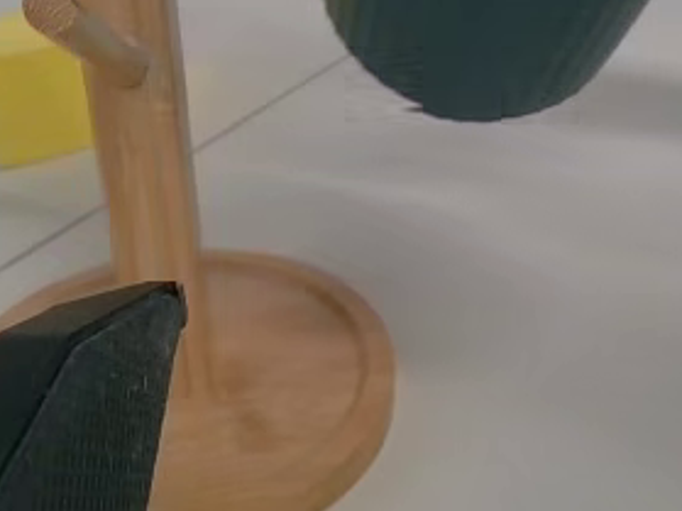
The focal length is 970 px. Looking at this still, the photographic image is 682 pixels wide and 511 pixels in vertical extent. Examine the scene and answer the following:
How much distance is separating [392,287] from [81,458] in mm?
263

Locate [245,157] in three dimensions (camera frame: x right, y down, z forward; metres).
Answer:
(-0.040, -0.042, 0.420)

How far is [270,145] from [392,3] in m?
0.23

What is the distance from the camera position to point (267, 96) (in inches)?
18.69

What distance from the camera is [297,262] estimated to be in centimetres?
32.8

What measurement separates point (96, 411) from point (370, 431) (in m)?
0.19

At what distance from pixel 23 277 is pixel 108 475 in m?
0.28

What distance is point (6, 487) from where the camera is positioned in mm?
66

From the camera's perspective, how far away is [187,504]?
24.6 cm

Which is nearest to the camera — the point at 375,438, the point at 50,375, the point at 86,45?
the point at 50,375

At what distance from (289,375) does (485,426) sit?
0.06 metres

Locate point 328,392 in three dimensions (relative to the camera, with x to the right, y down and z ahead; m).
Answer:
(-0.003, 0.039, 0.279)

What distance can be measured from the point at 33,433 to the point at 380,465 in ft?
0.68

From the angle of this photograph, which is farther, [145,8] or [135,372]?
[145,8]

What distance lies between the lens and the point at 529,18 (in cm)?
18.8

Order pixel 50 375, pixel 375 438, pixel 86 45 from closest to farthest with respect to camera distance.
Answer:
1. pixel 50 375
2. pixel 86 45
3. pixel 375 438

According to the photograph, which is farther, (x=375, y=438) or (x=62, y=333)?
(x=375, y=438)

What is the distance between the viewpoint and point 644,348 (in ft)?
1.01

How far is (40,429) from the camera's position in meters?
0.07

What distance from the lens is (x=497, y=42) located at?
19.6 cm

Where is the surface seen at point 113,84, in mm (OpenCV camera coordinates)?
(-50, -38, 220)

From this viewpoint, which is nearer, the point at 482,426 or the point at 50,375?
the point at 50,375

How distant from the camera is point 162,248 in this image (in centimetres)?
24.9
